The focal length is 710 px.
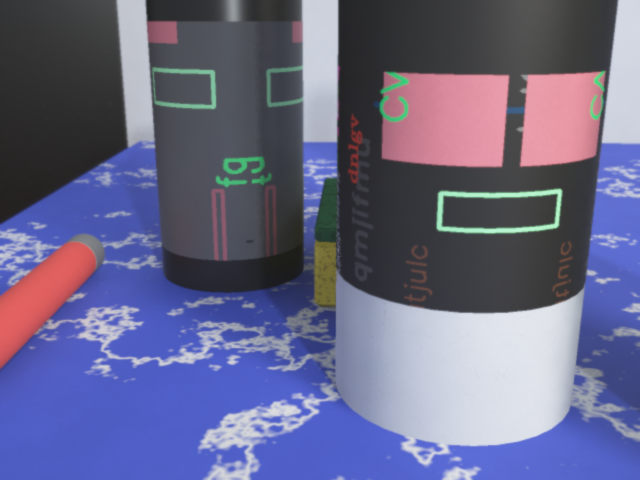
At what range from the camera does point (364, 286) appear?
7.98 inches

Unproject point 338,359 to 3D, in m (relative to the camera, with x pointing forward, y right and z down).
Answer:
(0.226, 0.006, 0.038)

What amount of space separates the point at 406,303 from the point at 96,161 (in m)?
3.17

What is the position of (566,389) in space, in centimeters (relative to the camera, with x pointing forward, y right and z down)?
(21.1, 7.3, 4.4)

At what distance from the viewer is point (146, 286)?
32.1cm

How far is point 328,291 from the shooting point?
293mm

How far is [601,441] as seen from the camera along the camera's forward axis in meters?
0.20

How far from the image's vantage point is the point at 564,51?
0.565 feet

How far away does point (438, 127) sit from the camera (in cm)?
17.7

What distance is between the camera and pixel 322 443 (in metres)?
0.20

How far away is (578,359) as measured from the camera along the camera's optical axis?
0.825 ft

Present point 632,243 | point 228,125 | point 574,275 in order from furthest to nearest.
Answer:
point 632,243 > point 228,125 > point 574,275

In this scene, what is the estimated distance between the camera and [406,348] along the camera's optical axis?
0.20 m

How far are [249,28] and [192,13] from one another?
0.075 feet

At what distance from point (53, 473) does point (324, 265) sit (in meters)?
0.14

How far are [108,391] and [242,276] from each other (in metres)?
0.10

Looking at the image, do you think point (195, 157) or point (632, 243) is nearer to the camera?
point (195, 157)

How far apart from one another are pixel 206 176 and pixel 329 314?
77mm

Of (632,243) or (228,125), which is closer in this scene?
(228,125)

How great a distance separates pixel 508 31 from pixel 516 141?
0.086 ft

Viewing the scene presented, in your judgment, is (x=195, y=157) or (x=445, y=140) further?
(x=195, y=157)

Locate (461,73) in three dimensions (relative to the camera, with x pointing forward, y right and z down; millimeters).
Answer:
(172, 34, -40)

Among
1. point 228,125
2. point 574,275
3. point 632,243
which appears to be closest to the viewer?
point 574,275
